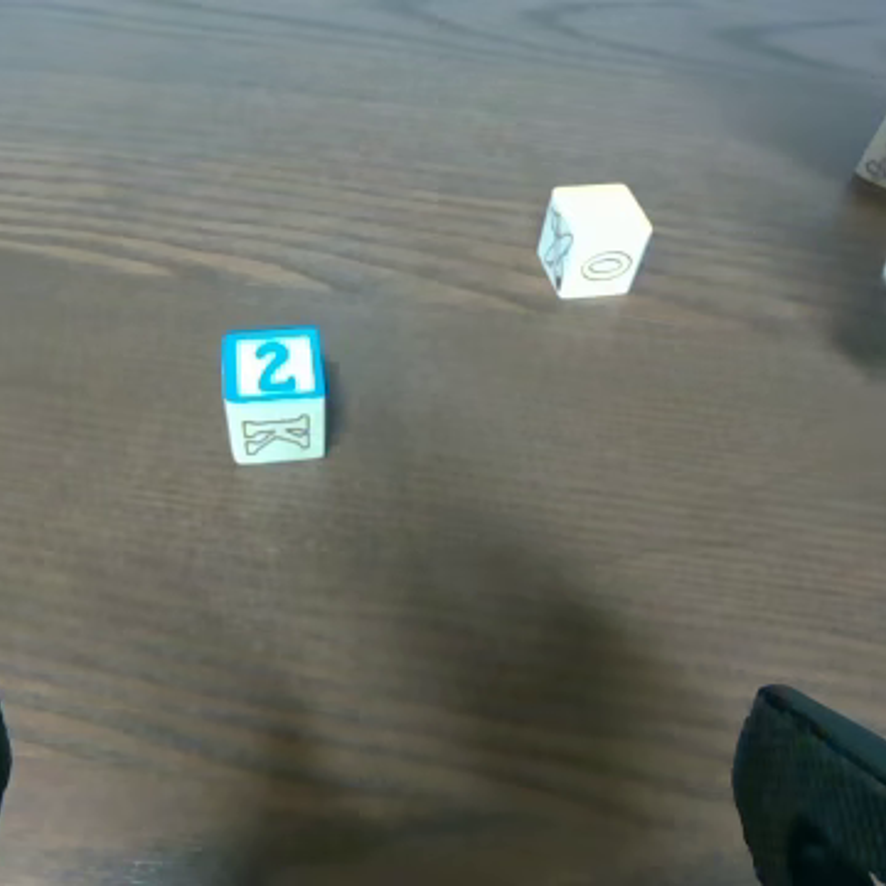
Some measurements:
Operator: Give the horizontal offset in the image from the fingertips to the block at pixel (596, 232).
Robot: Roughly 84 millimetres right for the block at pixel (596, 232).
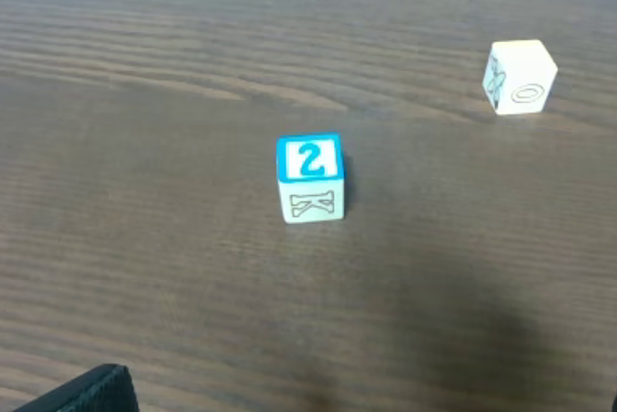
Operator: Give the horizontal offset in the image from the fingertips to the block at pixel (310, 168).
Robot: Roughly 27 millimetres left for the block at pixel (310, 168).
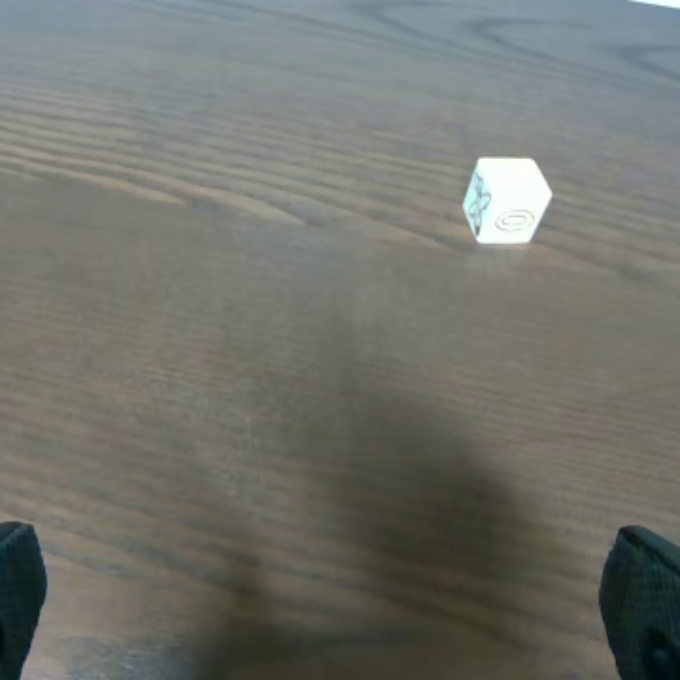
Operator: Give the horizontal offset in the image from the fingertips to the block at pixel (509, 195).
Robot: Roughly 91 millimetres right for the block at pixel (509, 195).
